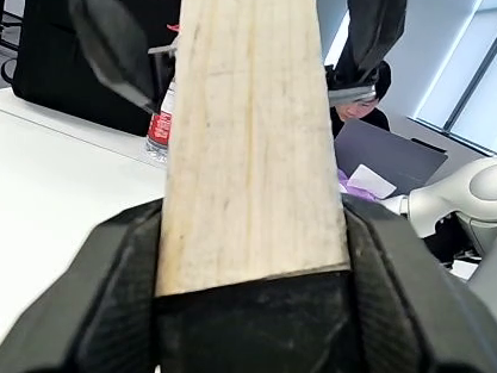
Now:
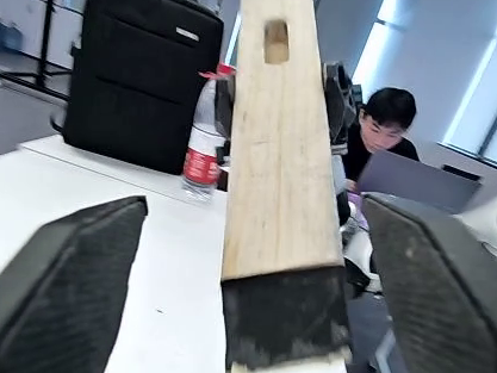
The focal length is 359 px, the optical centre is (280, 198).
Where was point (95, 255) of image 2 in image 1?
on the gripper
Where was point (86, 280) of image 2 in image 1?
on the gripper
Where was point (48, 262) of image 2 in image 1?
on the gripper
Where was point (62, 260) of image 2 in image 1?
on the gripper
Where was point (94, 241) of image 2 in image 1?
on the gripper
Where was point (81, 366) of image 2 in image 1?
on the gripper
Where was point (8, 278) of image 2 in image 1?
on the gripper
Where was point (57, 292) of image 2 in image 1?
on the gripper
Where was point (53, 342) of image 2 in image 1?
on the gripper
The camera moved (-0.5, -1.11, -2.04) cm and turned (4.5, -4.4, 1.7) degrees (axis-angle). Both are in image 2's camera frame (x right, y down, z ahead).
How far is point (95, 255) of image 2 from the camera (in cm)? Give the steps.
In image 1: it moves with the camera, so can't triangulate
Estimated depth ~ 7.3 cm
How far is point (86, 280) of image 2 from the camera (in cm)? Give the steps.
In image 1: it moves with the camera, so can't triangulate
Estimated depth ~ 6.9 cm
